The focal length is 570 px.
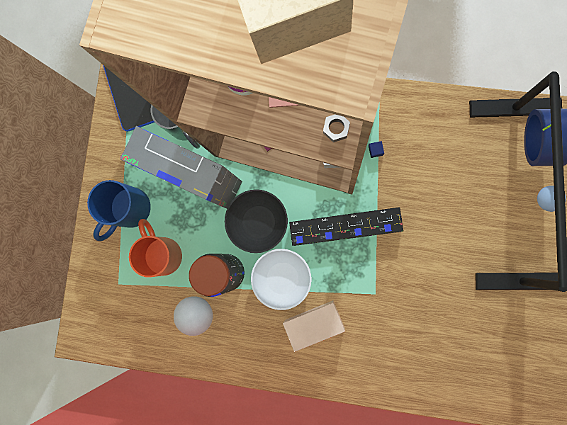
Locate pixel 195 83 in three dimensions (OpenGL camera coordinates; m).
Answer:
(-0.122, 0.179, -0.788)

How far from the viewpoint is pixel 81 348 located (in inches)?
42.29

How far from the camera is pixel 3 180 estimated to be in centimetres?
122.8

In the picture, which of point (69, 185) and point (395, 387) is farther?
point (69, 185)

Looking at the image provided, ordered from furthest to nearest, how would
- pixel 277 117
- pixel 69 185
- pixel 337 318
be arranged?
pixel 69 185
pixel 337 318
pixel 277 117

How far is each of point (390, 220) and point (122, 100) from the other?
557 mm

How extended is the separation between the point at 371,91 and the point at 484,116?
2.066ft

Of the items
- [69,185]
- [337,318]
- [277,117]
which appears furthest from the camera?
[69,185]

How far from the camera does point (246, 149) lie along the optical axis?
1064 mm

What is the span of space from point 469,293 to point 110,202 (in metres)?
0.682

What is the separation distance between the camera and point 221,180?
913mm

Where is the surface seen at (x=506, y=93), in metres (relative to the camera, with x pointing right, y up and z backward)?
(0.407, 0.218, -1.039)

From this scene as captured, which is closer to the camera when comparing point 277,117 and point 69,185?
point 277,117

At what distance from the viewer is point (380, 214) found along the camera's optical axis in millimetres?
1007

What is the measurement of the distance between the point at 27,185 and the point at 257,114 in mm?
786

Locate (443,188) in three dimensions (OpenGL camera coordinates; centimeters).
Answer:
(29.1, 4.5, -103.6)

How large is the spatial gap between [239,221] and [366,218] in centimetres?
23.5

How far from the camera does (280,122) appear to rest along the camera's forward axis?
773mm

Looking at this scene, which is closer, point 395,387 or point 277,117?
point 277,117

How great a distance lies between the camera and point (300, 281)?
103.8cm

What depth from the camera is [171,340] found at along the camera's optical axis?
1060 mm

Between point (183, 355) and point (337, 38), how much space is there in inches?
29.20

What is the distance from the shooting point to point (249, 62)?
0.490m
